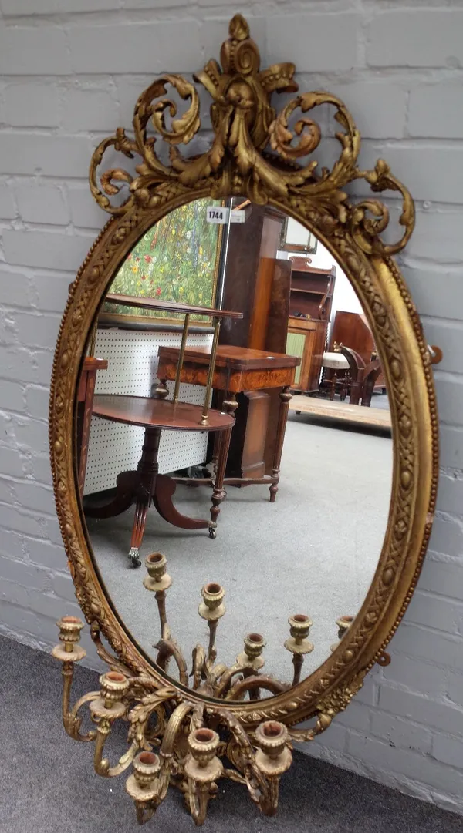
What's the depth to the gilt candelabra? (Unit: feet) 5.0 ft
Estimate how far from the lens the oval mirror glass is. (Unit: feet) 5.1 ft
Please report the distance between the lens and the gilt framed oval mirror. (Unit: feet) 5.0 ft
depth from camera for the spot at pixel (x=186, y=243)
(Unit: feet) 5.0 ft
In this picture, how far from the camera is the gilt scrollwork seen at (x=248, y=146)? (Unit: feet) 4.7 ft
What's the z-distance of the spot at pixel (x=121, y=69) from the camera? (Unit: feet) 5.2 ft
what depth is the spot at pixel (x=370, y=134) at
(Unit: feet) 4.6 ft
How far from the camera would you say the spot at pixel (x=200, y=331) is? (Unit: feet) 5.0 ft
